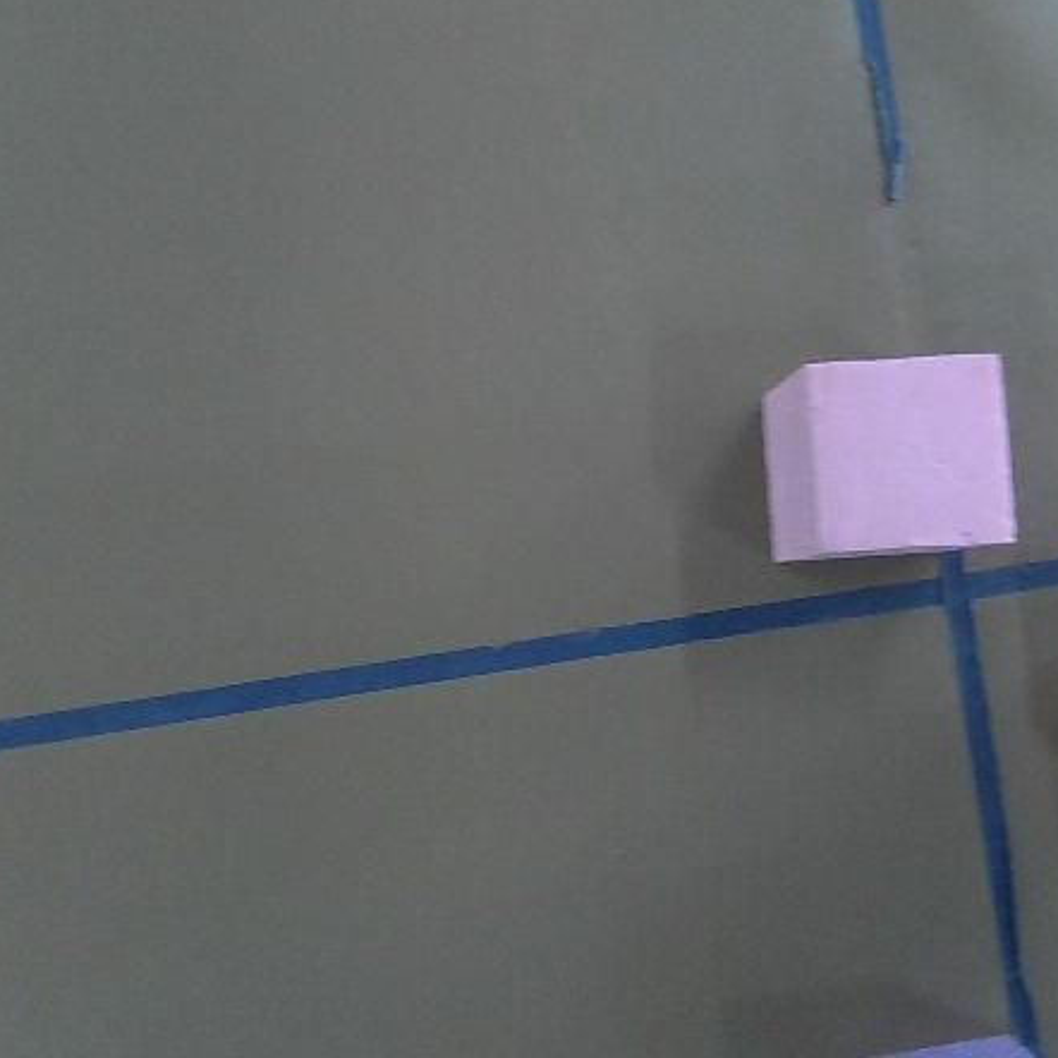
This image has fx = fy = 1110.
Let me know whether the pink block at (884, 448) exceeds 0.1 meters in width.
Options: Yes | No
No
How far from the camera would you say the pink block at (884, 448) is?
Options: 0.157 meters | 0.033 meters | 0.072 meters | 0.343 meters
0.343 meters
